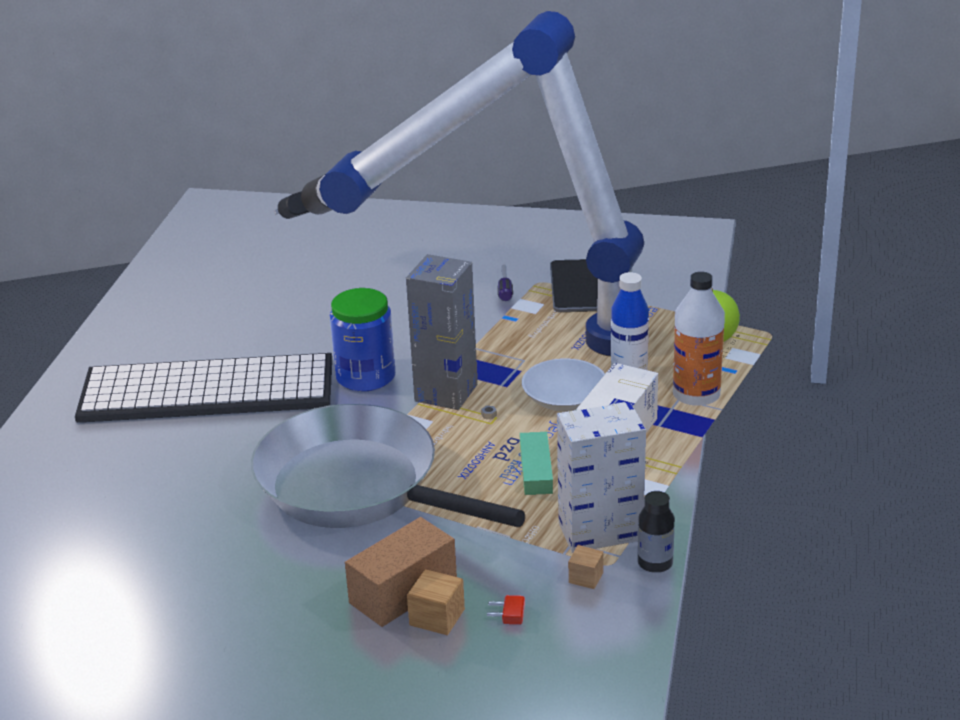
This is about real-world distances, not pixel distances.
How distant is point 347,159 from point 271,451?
434 millimetres

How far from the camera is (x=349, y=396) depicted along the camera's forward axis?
7.532ft

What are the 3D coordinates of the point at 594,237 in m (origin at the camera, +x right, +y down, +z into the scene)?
(0.163, -0.174, 2.287)

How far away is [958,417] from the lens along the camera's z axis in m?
3.710

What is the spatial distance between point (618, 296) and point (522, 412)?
210 mm

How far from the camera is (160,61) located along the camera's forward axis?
422.0cm

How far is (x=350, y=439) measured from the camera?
2197 millimetres

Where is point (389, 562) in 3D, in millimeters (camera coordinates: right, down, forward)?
(-106, 236, 1877)

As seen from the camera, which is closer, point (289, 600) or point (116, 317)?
point (289, 600)

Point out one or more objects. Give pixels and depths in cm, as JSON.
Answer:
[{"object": "phone", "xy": [573, 286], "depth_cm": 252.2}, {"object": "bowl", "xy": [561, 383], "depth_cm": 229.4}]

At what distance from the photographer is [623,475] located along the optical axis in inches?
76.17

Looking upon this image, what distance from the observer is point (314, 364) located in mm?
2340

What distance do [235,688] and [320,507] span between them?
33.0cm

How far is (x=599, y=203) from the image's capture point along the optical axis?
88.69 inches

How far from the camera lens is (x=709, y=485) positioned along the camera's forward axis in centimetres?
352.6

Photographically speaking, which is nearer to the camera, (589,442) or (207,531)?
(589,442)

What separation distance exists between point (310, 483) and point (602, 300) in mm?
521
